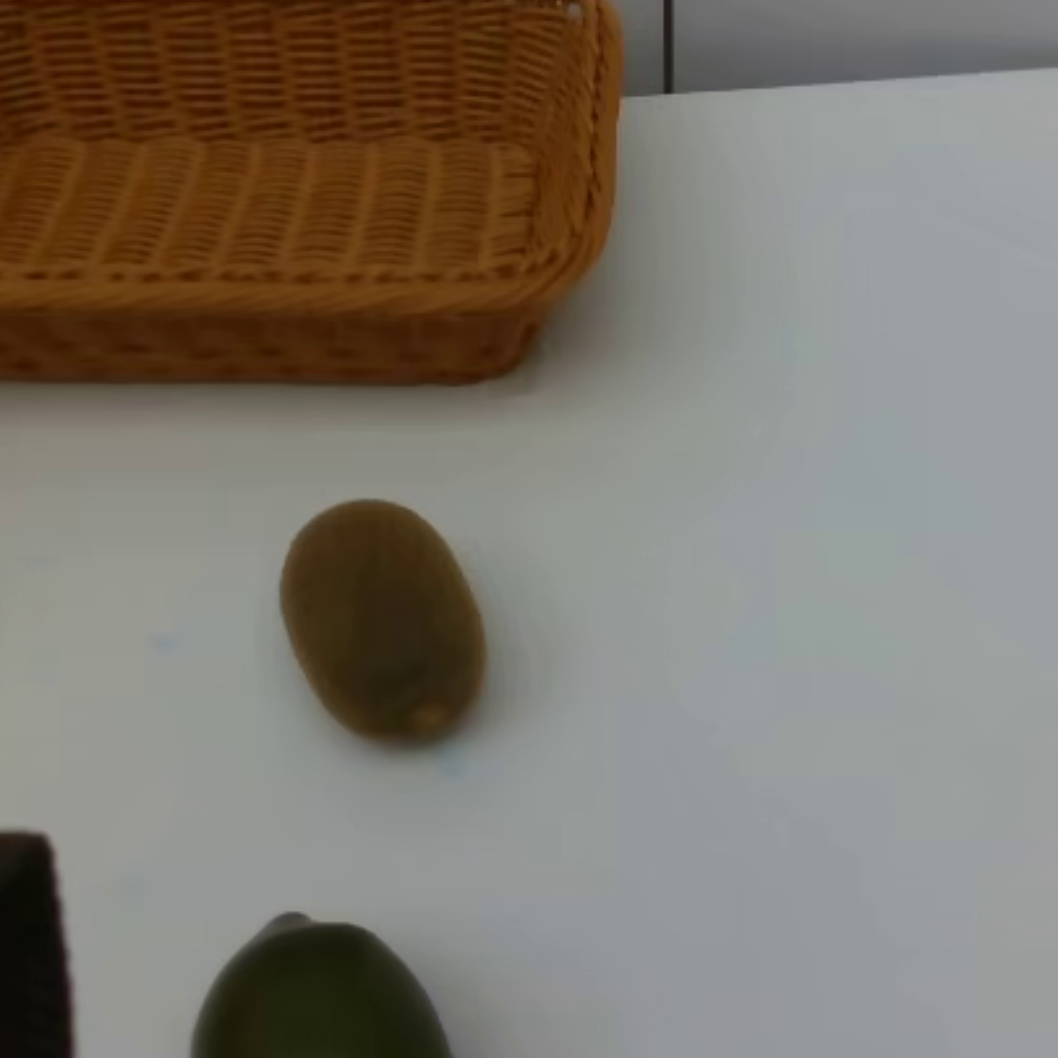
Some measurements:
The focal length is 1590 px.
The longest side of the kiwi is approximately 3 in.
The breadth of the kiwi is about 2 in.
The kiwi is at a depth of 17 in.
